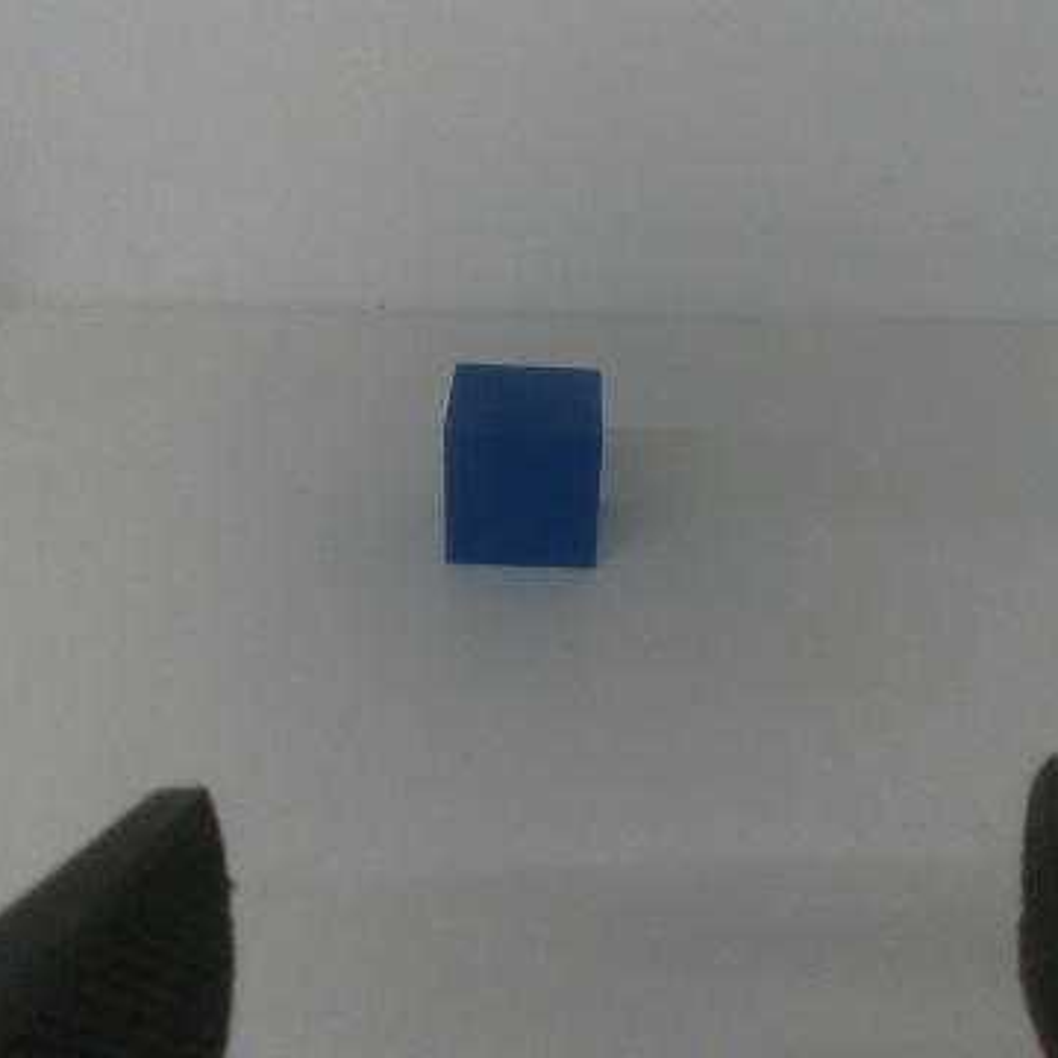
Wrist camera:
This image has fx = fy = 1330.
The span of the blue cube from edge to edge is 49 millimeters.
